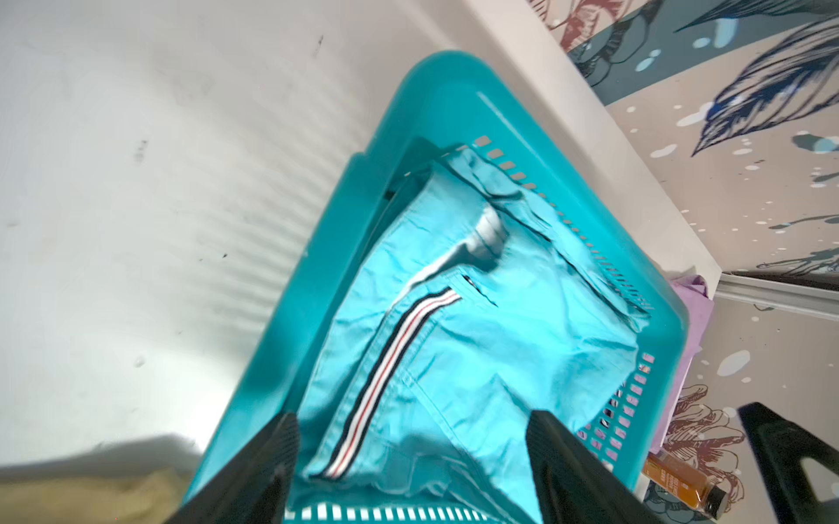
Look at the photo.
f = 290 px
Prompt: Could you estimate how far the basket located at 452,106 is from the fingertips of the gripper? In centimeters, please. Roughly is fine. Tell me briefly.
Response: The gap from the gripper tips to the basket located at 452,106 is around 13 centimeters.

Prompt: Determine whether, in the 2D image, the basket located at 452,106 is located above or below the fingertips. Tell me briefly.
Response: The basket located at 452,106 appears above the fingertips in the 2D image.

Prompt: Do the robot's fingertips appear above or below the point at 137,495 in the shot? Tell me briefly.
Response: In the shot, the robot's fingertips are above the point at 137,495.

